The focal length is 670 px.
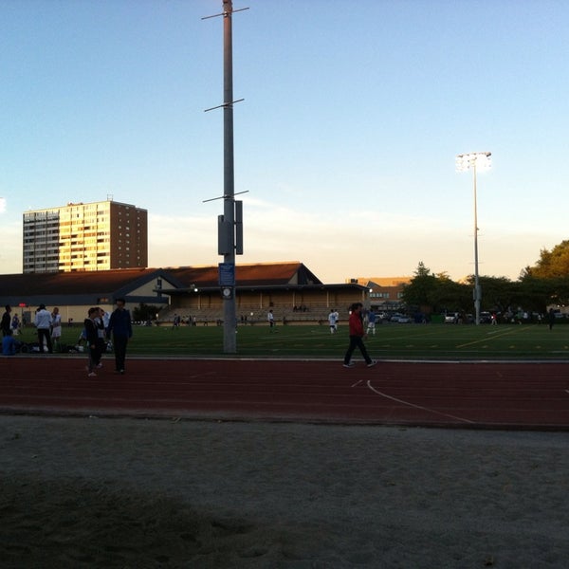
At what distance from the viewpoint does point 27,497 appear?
564 centimetres

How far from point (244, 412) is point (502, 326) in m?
56.7

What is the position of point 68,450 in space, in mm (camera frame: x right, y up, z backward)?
(-2484, -1917, -7730)

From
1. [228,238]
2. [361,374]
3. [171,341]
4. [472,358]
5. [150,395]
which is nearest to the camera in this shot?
[150,395]

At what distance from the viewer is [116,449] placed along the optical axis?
774 cm

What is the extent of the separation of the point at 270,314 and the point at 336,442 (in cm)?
4736

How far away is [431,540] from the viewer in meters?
4.60

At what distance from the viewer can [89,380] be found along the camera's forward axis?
15.7m

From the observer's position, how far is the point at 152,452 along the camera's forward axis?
7.59 m

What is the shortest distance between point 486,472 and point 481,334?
38.2 m

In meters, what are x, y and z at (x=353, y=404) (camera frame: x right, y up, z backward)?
(1.18, -2.06, -11.52)

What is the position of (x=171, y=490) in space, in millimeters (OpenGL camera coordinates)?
(-999, -1818, -5918)

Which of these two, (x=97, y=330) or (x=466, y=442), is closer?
(x=466, y=442)

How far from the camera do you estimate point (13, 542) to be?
177 inches

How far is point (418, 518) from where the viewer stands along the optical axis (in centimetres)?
509

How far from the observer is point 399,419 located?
9.84 m

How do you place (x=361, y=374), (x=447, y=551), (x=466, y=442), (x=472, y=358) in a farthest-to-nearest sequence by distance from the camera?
(x=472, y=358)
(x=361, y=374)
(x=466, y=442)
(x=447, y=551)

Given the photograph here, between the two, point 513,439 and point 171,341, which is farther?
point 171,341

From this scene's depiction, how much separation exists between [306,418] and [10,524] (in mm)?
5654

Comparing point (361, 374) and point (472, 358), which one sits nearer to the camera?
point (361, 374)

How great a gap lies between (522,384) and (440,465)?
776cm

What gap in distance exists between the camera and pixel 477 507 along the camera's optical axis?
5344mm

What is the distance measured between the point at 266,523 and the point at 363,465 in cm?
215
